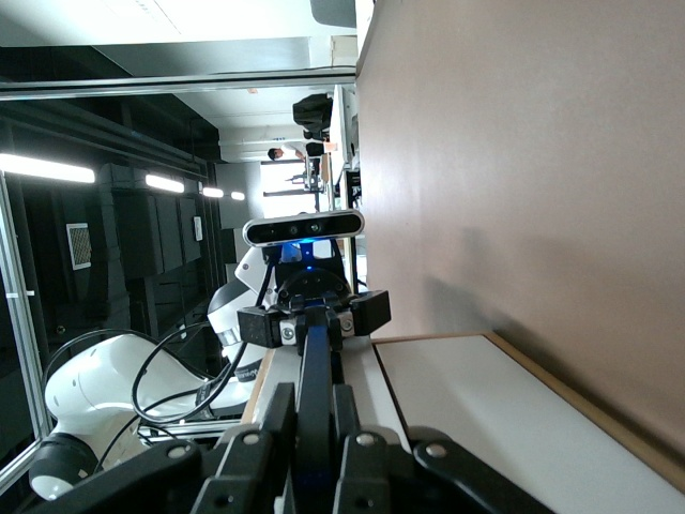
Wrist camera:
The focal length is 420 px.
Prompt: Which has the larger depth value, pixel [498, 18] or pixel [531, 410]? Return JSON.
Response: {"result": "pixel [498, 18]"}

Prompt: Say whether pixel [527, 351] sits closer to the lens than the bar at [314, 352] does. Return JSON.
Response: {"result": false}

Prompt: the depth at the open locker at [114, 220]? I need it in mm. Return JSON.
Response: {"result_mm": null}

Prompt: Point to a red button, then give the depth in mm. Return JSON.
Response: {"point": null, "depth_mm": null}

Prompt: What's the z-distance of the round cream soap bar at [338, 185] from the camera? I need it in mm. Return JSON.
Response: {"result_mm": null}

